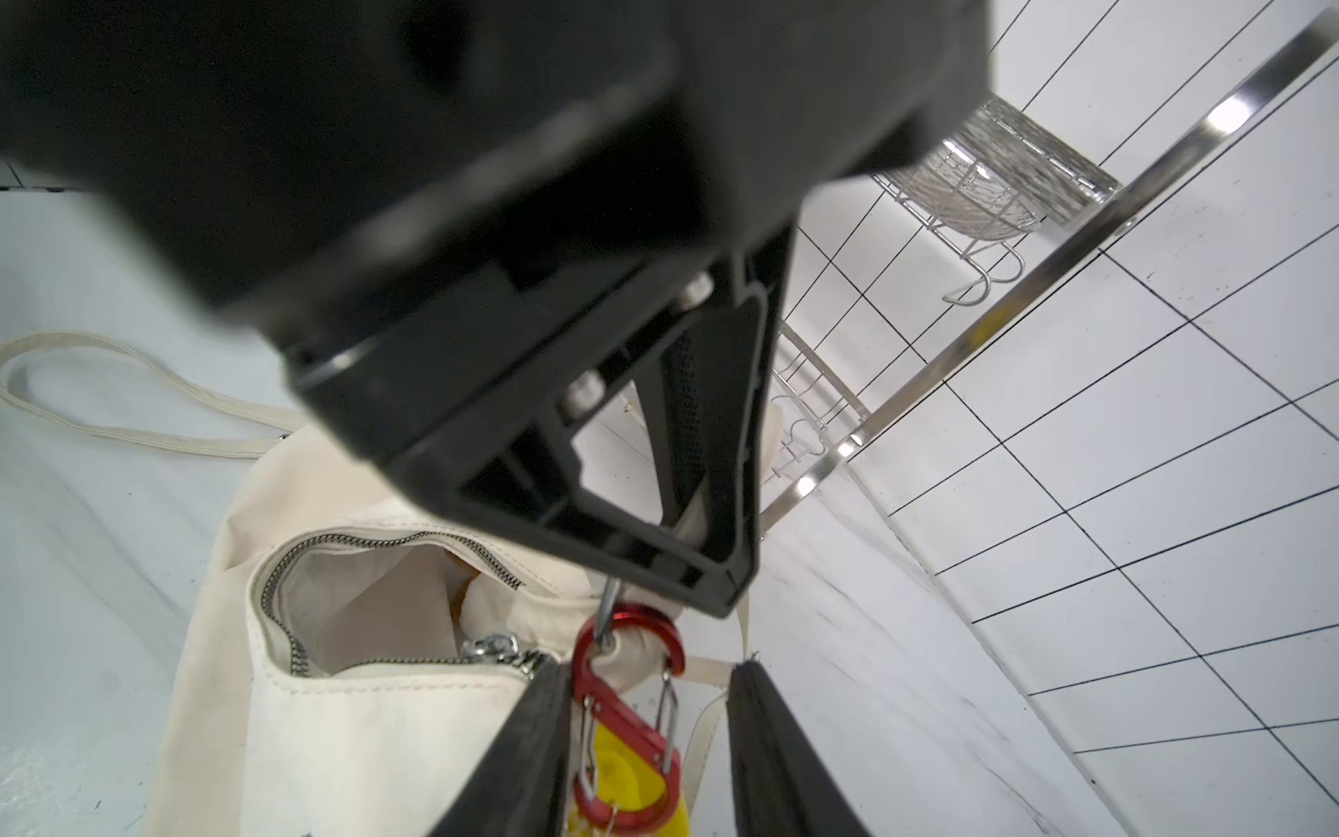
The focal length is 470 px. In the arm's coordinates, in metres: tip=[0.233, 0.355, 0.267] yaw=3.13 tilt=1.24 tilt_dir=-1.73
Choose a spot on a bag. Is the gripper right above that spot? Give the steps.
Bag: pixel (337, 713)
Where the gripper would land: (477, 810)
Error right in the image ≈ -0.064 m
Error up in the image ≈ 0.004 m
Image right, in the arm's axes = (cos(yaw), sin(yaw)) = (cos(3.13), sin(3.13)) = (-1.000, 0.012)
Image up, in the arm's axes = (-sin(yaw), cos(yaw)) = (-0.012, -1.000)
Move = error right * image right + error up * image up = -0.064 * (-1.000, 0.012) + 0.004 * (-0.012, -1.000) = (0.064, -0.005) m
Goal = tip + move = (0.233, 0.355) + (0.064, -0.005) = (0.297, 0.350) m
Distance to move = sqrt(0.064^2 + (-0.005)^2) = 0.064 m
Lined up (within 0.02 m)? 0.064 >= 0.02, so no
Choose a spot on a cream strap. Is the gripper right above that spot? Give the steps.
Cream strap: pixel (234, 448)
Where the gripper would land: (477, 810)
Error right in the image ≈ -0.209 m
Error up in the image ≈ 0.175 m
Image right, in the arm's axes = (cos(yaw), sin(yaw)) = (cos(3.13), sin(3.13)) = (-1.000, 0.012)
Image up, in the arm's axes = (-sin(yaw), cos(yaw)) = (-0.012, -1.000)
Move = error right * image right + error up * image up = -0.209 * (-1.000, 0.012) + 0.175 * (-0.012, -1.000) = (0.207, -0.178) m
Goal = tip + move = (0.233, 0.355) + (0.207, -0.178) = (0.440, 0.177) m
Distance to move = sqrt(0.207^2 + (-0.178)^2) = 0.273 m
Lined up (within 0.02 m)? 0.273 >= 0.02, so no
